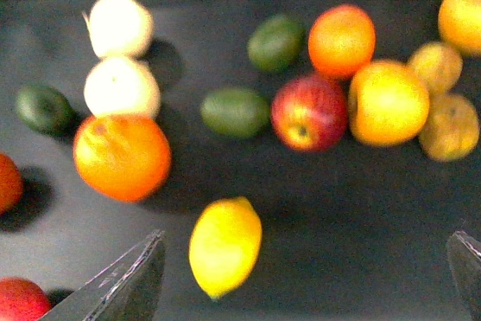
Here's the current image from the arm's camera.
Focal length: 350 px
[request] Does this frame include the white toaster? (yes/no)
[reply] No
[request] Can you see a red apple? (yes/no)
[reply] Yes
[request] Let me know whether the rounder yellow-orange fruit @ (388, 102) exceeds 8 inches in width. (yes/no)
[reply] No
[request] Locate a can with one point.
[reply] No can visible
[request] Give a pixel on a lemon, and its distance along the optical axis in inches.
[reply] (225, 245), 11.9 inches
